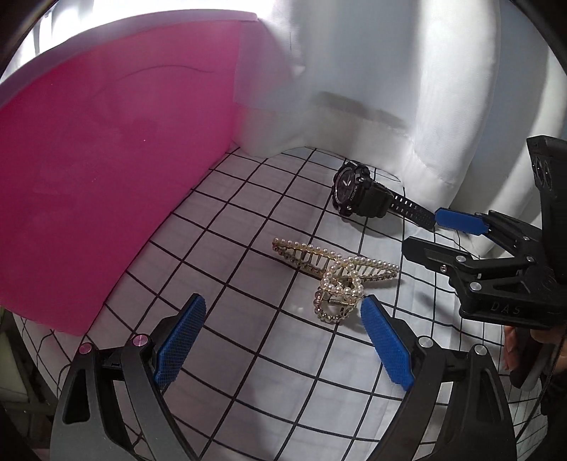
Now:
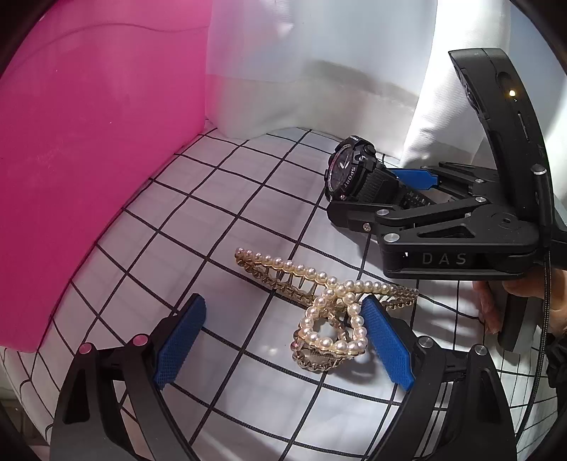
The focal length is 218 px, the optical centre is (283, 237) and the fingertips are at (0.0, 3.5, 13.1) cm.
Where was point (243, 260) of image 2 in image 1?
[278, 246]
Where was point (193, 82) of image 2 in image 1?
[223, 112]
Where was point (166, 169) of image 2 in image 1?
[203, 181]
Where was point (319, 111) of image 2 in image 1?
[323, 134]
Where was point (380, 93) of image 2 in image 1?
[371, 119]
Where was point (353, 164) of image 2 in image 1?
[355, 184]
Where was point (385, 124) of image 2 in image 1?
[376, 143]
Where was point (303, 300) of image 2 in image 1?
[319, 273]
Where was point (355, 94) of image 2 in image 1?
[352, 120]
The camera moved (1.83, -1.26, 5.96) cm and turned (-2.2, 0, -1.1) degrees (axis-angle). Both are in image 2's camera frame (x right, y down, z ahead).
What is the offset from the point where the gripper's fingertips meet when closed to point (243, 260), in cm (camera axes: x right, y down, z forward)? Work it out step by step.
In image 1: (278, 246)
Lens distortion: small
With the camera's turn undone = (278, 246) rotated by (2.2, 0, 1.1) degrees = (278, 238)
Parallax in x = 278 − 243 = 35 px
Pixels from centre = 278 − 283 = -5 px
Depth = (focal length × move right − pixels from centre × move ahead) / parallax = (218 × 1.83 − (-5) × 5.96) / 35 = (398.94 − (-29.8)) / 35 = 428.74 / 35 = 12.2 cm
Right of the camera = (x − centre x) × depth / focal length = (243 − 283) × 12.2 / 218 = -2.2 cm
Down from the camera = (y − centre y) × depth / focal length = (260 − 237) × 12.2 / 218 = 1.3 cm
From the fingertips = (right, down, depth) − fingertips = (-2.2, 1.3, 12.2) − (0.0, 3.5, 13.1) = (-2.2, -2.2, -0.9) cm
Would closing now pinch that exact spot? no
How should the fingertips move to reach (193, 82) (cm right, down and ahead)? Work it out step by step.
In image 1: (223, 112)
Lens distortion: too large to triangulate
Depth by eye ≈ 15.4 cm
Right of the camera ≈ -8.5 cm
Down from the camera ≈ -14.7 cm
From the fingertips = (right, down, depth) − fingertips = (-8.5, -14.7, 15.4) − (0.0, 3.5, 13.1) = (-8.5, -18.2, 2.3) cm
Would closing now pinch that exact spot? no
